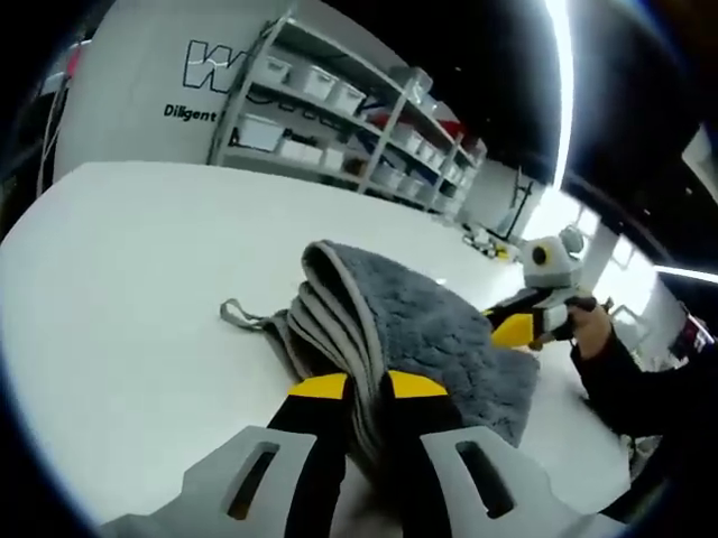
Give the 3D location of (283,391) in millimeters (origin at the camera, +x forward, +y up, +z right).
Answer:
(131, -78, -51)

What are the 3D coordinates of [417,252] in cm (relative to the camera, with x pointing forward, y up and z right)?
(55.1, 3.8, 12.8)

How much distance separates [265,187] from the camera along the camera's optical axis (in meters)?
0.538

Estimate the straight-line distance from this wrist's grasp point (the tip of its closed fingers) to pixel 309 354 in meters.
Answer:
0.035

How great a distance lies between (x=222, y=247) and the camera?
9.52 inches

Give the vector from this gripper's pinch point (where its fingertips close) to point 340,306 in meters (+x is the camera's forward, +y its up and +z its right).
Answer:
(0.003, 0.030, -0.010)

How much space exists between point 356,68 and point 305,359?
2575 millimetres

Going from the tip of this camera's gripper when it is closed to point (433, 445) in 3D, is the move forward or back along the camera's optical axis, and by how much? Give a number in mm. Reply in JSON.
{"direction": "back", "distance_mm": 65}

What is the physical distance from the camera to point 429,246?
26.38 inches

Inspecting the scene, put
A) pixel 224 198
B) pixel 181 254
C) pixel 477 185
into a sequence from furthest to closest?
pixel 477 185 > pixel 224 198 > pixel 181 254

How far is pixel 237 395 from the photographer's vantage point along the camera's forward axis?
113 millimetres

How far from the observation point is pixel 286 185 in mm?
649

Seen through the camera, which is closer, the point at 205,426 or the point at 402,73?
the point at 205,426

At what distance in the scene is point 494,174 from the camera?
16.420ft

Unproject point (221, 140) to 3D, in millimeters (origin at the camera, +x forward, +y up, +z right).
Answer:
(1458, 1028, -1138)

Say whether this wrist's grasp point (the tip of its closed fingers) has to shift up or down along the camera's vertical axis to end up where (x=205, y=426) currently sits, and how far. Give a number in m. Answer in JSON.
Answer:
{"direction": "down", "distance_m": 0.034}

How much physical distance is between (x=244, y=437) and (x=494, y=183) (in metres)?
6.385

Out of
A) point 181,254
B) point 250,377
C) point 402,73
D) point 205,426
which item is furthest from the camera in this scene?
point 402,73

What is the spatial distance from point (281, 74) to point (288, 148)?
75.6 centimetres

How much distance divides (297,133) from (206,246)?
2.548 m

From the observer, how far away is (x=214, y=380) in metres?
0.113

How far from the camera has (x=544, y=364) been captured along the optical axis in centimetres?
29.9

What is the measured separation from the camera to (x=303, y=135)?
229.7 centimetres

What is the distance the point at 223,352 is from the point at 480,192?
6.340 meters

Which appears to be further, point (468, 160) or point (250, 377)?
point (468, 160)

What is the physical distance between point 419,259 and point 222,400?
0.457 meters

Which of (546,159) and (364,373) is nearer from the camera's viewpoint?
(364,373)
